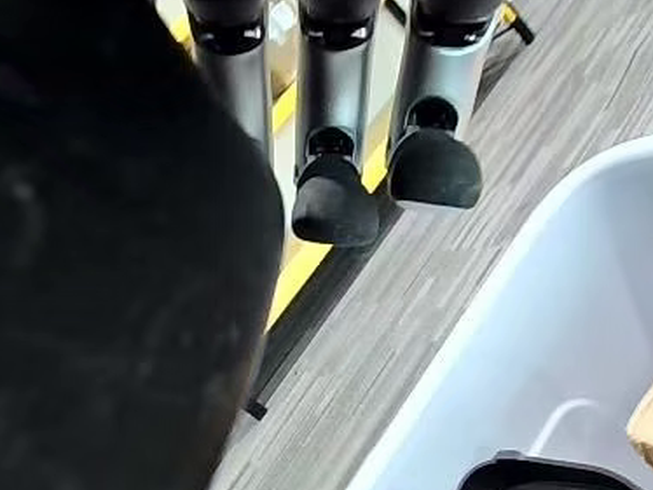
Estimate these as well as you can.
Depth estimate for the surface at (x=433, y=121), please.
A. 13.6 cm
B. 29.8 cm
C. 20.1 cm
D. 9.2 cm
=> A
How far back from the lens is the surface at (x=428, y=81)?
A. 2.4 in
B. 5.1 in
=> B
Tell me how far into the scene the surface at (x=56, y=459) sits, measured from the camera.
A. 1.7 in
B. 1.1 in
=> A
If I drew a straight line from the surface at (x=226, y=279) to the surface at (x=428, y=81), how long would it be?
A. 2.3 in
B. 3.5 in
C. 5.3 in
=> B
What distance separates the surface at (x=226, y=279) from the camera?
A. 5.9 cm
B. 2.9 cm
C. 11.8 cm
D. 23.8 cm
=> A
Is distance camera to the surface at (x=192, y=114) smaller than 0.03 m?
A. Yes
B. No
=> B
